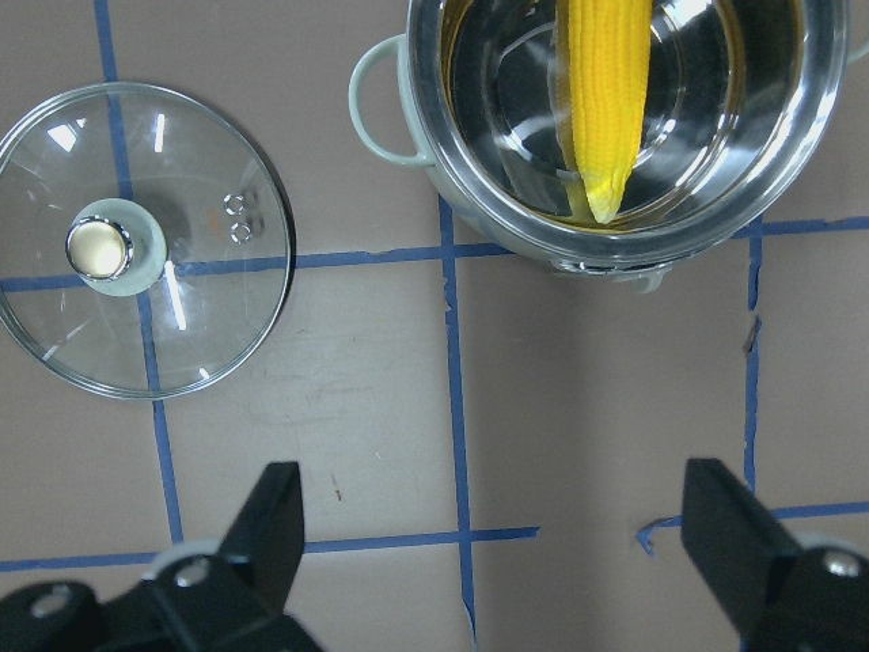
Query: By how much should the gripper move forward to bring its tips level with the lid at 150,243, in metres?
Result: around 0.298m
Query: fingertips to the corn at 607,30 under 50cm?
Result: yes
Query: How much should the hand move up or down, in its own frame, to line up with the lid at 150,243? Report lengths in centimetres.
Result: up by 3.4cm
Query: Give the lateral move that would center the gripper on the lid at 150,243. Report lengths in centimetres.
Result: left by 22.7cm
